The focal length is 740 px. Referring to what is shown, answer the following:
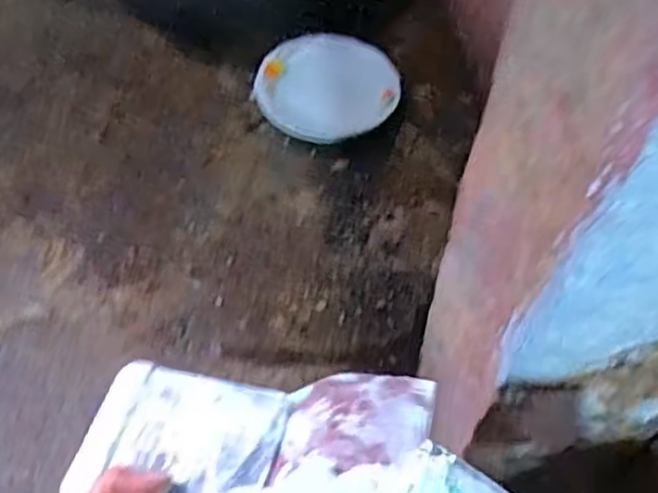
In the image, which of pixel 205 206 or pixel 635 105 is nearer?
pixel 635 105

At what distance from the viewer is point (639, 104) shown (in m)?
0.293

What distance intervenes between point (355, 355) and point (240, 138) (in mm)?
386

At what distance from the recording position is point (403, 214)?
3.331ft

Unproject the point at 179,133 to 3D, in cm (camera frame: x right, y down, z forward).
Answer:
(-21.8, -16.5, 108.3)

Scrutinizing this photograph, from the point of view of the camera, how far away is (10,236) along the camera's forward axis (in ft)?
3.226

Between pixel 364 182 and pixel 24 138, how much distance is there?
0.498 m

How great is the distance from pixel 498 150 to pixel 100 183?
732mm

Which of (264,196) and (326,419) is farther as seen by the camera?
(264,196)

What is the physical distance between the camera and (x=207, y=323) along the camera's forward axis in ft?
2.941

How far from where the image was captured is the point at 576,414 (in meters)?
0.580

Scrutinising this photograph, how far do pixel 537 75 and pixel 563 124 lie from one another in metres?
0.035

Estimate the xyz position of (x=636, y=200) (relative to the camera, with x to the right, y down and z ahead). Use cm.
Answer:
(13.4, -2.0, 32.1)

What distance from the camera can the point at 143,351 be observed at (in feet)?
2.835

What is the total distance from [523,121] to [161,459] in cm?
26.0

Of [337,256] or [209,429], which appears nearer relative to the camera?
[209,429]

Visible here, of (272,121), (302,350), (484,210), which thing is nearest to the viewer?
(484,210)

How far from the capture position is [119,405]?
40.9 centimetres

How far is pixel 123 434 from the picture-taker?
0.399m

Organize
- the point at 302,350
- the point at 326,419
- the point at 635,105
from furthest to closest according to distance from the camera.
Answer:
the point at 302,350 → the point at 326,419 → the point at 635,105

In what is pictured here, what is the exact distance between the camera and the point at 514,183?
419 millimetres

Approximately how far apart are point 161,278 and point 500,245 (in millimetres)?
576

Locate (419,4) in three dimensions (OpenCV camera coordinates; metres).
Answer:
(0.142, -0.382, 1.160)
